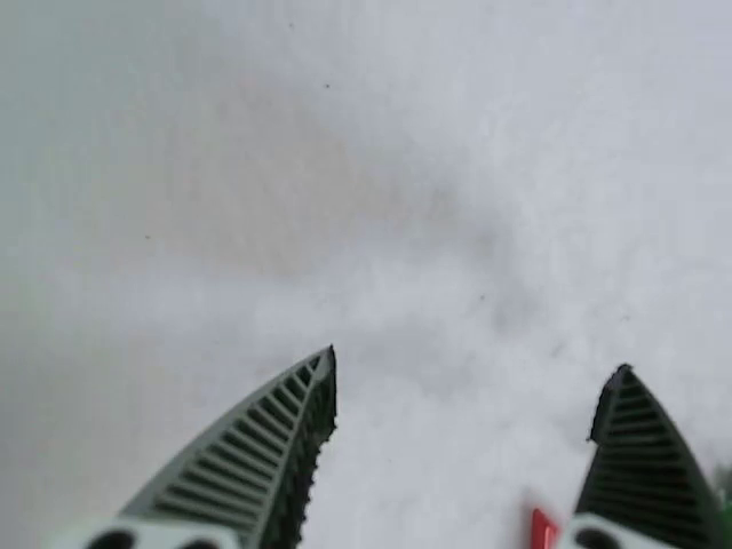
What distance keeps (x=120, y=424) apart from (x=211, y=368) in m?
0.029

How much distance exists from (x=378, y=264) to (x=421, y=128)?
0.126 ft

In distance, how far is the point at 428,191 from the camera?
14.1cm

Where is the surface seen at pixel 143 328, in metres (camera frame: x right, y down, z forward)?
(-0.060, 0.014, 0.140)

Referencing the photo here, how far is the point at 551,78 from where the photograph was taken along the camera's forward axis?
0.458ft

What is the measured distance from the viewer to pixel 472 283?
0.473 ft

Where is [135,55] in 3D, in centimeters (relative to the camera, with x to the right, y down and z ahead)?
(-5.9, -5.7, 13.3)

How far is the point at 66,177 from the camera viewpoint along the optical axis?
5.30 inches

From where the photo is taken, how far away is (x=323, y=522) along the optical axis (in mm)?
149

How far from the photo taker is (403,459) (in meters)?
0.148

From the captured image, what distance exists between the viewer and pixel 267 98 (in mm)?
136

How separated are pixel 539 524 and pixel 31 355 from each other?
0.149 meters

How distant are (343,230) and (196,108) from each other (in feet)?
0.162

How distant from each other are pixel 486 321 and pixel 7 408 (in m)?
0.133

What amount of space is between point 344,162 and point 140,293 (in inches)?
2.56

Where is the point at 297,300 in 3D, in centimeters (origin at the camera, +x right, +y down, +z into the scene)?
(-1.9, 0.6, 14.2)

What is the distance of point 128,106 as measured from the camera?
0.439 feet

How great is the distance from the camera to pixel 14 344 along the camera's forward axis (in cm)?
13.8
